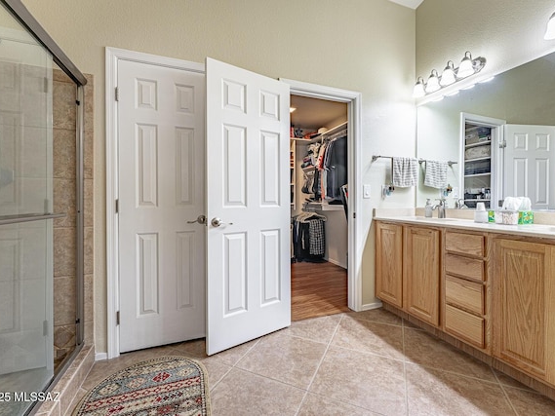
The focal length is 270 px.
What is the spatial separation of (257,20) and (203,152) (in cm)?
115

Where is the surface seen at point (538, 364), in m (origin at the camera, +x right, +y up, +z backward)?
(1.32, -0.80, -1.31)

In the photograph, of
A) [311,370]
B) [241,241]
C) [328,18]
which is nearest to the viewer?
[311,370]

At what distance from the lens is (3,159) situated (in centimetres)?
132

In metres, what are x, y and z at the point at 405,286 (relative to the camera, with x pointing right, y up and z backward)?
(1.08, -0.66, -2.20)

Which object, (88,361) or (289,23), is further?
(289,23)

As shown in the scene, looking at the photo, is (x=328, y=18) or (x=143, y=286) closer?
(x=143, y=286)

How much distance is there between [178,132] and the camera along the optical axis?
194cm

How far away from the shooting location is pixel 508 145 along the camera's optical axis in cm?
198

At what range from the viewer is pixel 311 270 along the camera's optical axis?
4.01 meters

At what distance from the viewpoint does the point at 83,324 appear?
174 cm

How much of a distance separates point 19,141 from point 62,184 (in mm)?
367

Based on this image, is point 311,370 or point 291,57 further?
point 291,57

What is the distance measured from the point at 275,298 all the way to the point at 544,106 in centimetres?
234

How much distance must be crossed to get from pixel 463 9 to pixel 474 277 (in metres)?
2.27

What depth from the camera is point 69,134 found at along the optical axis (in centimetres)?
171

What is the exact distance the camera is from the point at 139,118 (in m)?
1.85

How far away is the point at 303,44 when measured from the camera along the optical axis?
7.50 ft

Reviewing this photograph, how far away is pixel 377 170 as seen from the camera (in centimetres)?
255

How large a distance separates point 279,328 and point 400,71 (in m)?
2.70

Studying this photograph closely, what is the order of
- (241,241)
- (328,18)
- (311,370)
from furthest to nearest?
(328,18)
(241,241)
(311,370)

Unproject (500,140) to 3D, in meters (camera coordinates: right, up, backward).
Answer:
(1.76, 0.53, -2.04)

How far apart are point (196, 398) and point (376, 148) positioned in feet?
7.81
